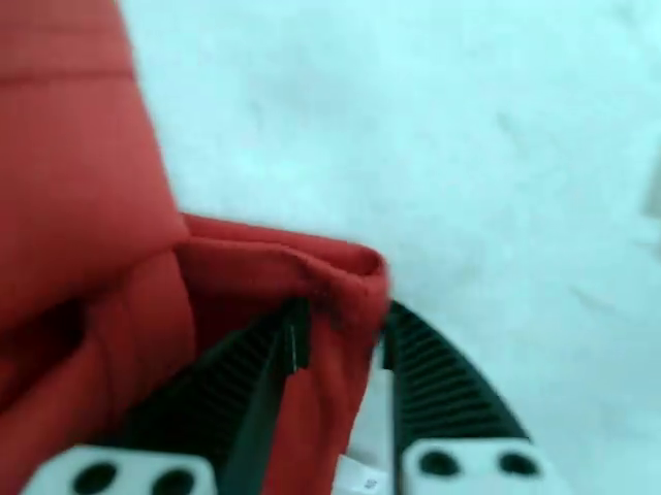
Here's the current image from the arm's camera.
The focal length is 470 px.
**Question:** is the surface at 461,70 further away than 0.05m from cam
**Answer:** yes

